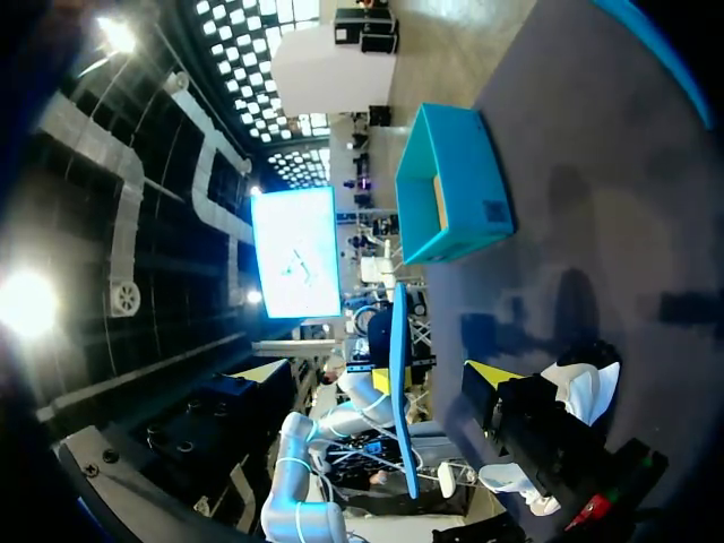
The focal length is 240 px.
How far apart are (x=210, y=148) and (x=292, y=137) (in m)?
2.705

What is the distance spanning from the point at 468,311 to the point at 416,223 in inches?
12.66

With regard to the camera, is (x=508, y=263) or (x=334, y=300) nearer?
(x=508, y=263)

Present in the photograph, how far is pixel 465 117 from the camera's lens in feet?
1.322

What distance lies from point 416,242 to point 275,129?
23.940 feet

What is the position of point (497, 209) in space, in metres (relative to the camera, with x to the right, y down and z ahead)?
(0.217, -0.124, 0.383)

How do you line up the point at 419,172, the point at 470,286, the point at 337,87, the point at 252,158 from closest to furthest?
the point at 470,286 < the point at 419,172 < the point at 337,87 < the point at 252,158

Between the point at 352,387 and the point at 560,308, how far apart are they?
43.8cm

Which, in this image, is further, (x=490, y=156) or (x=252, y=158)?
(x=252, y=158)

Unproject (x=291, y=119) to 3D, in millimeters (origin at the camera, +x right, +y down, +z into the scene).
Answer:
(-2481, -4555, 5409)

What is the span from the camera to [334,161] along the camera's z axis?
6605 millimetres

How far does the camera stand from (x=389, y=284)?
290.6 cm

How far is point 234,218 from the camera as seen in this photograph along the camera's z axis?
562.6 centimetres

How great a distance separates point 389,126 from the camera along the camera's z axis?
465.8cm

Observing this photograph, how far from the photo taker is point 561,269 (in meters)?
0.275

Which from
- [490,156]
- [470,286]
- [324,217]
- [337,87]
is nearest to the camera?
[490,156]

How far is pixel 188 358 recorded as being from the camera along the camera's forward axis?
3790mm

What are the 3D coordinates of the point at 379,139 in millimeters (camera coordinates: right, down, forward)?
(44, -3658, 5555)

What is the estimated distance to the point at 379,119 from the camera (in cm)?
464.6

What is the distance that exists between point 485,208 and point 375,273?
8.506 feet

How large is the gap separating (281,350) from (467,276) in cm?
667.3

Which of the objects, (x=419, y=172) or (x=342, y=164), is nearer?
(x=419, y=172)

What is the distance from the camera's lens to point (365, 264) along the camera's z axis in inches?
119.38
